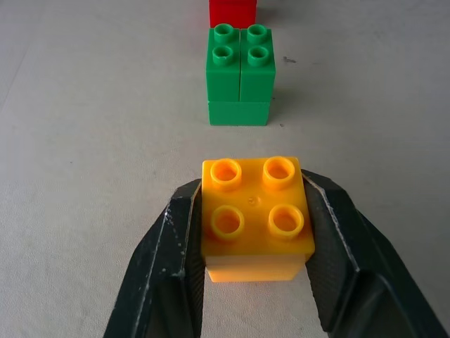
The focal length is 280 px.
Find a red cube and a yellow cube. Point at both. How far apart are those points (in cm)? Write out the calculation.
Red cube: at (232, 10), depth ~ 17.7 cm
Yellow cube: at (256, 217), depth ~ 8.2 cm
Difference in the image plane ~ 11.6 cm
Depth difference = 17.7 - 8.2 = 9.5 cm
Distance = sqrt(difference in the image plane**2 + depth difference**2) = sqrt(11.6**2 + 9.5**2) = 15.0 cm
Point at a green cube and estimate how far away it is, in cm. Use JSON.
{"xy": [235, 74], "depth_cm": 12.4}
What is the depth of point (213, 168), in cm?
8.8
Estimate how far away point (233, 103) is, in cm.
13.9
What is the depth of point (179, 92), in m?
0.158
